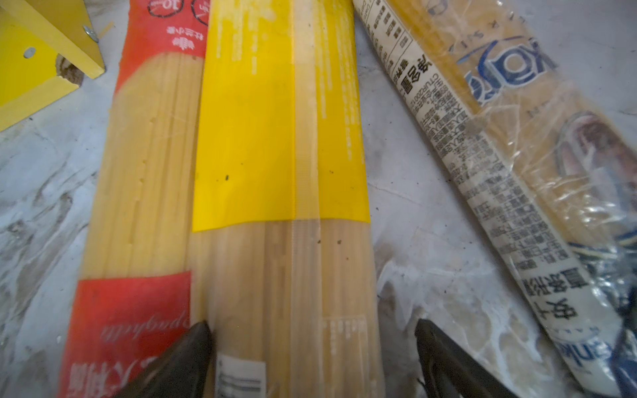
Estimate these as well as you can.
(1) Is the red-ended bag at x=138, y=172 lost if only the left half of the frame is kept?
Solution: no
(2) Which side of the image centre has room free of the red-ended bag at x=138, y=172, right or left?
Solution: right
